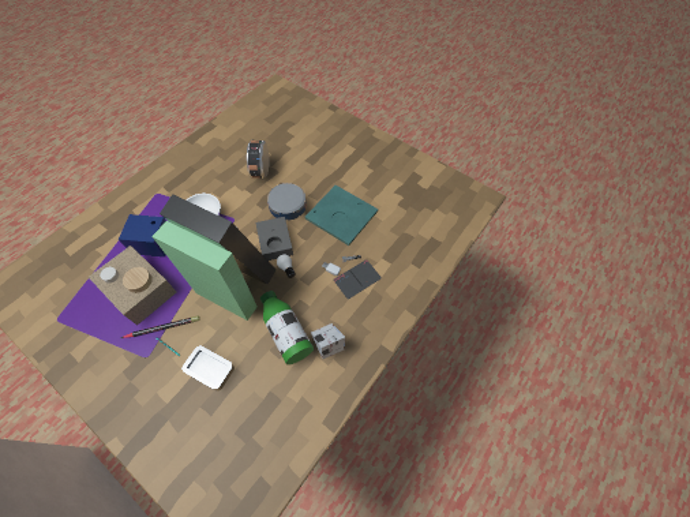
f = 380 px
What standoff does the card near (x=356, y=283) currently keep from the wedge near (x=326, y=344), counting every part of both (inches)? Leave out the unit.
2.3

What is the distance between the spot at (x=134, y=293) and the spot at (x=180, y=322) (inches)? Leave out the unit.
3.8

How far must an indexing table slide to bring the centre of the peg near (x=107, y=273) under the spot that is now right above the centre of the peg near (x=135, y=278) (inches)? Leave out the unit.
2.2

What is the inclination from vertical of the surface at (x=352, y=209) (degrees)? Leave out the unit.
90

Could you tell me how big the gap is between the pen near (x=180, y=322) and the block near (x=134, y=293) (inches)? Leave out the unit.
0.6

